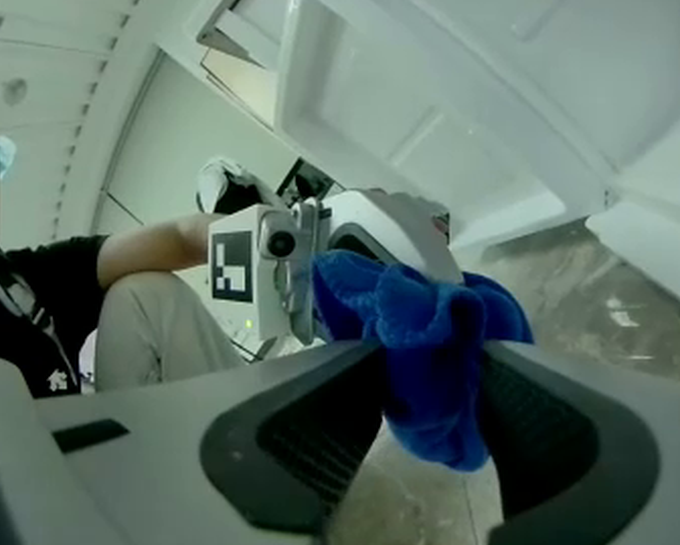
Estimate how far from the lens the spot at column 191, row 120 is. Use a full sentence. In camera coordinates, the spot at column 191, row 120 has a depth of 2725mm.
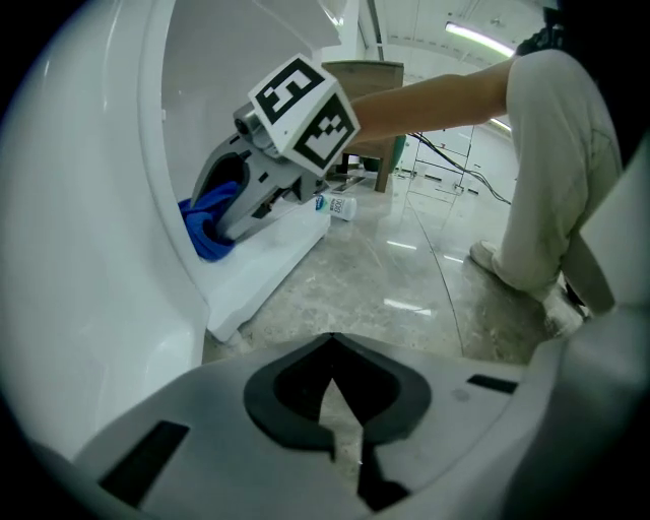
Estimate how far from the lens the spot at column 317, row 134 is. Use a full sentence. In camera coordinates, the spot at column 317, row 134 has a depth of 92mm.
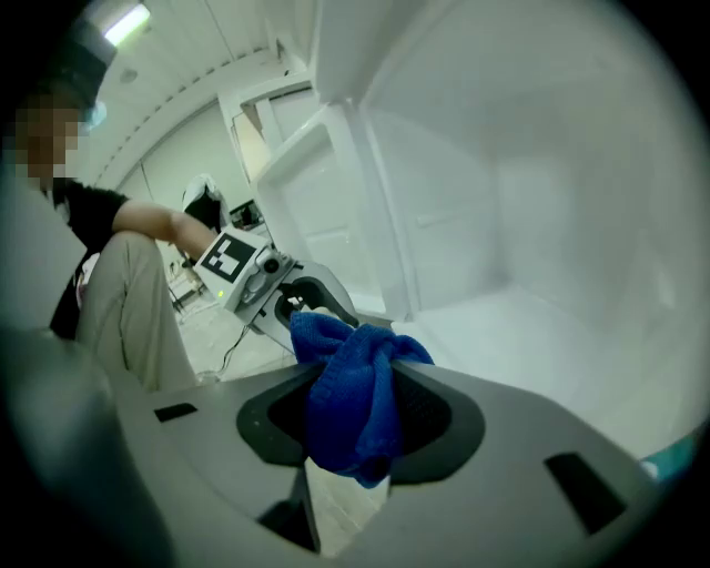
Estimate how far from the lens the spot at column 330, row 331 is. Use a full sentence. In camera coordinates, the spot at column 330, row 331 has a depth of 104mm.
